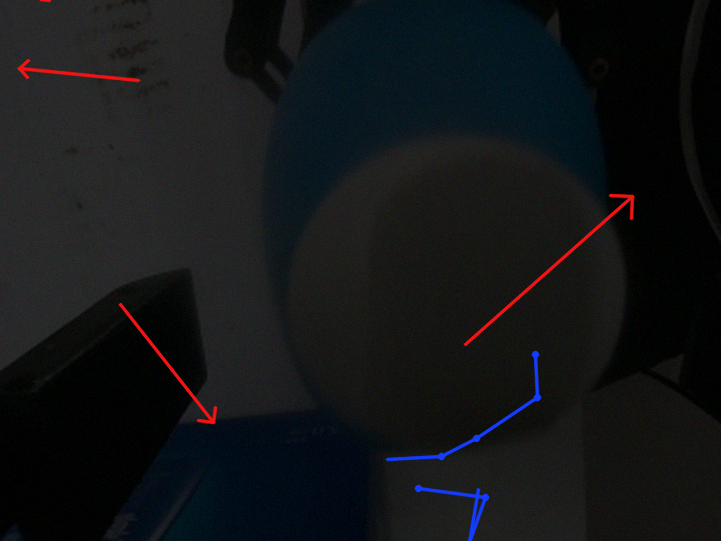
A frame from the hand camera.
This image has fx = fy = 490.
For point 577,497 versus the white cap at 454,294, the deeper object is point 577,497.
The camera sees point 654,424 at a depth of 1.06 m.
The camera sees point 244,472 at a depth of 0.27 m.
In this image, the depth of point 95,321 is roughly 0.10 m.
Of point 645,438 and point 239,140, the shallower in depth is point 239,140.
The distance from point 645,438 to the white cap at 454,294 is 1.26 m.
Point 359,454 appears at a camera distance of 0.27 m.
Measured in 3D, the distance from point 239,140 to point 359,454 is 0.19 m.
